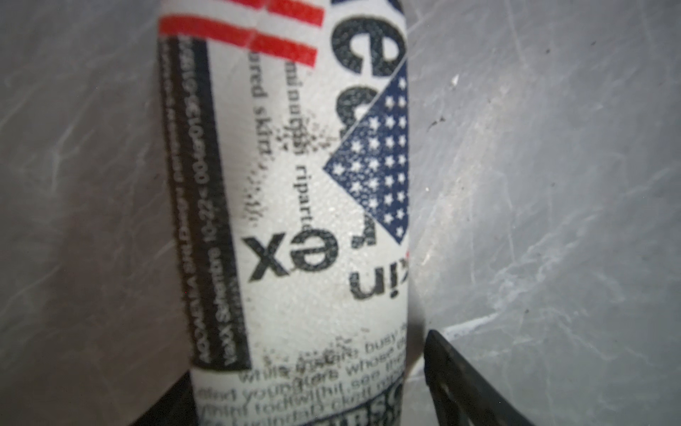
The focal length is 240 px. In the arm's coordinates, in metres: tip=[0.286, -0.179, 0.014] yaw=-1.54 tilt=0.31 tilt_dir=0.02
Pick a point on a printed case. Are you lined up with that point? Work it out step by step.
Printed case: pixel (294, 221)
Where the gripper would land: (334, 341)
Gap right in the picture: about -0.008 m
Gap up in the picture: about 0.053 m
Picture right, in the arm's axes = (cos(yaw), sin(yaw)) = (cos(-1.54), sin(-1.54)) = (0.031, -1.000)
Picture up, in the arm's axes = (-sin(yaw), cos(yaw)) = (1.000, 0.031)
Move = gap right * picture right + gap up * picture up = -0.008 * (0.031, -1.000) + 0.053 * (1.000, 0.031) = (0.053, 0.010) m
Goal = tip + move = (0.286, -0.179) + (0.053, 0.010) = (0.339, -0.169) m
Length of the move = sqrt(0.053^2 + 0.010^2) = 0.054 m
Lined up (within 0.02 m)? 0.054 >= 0.02, so no
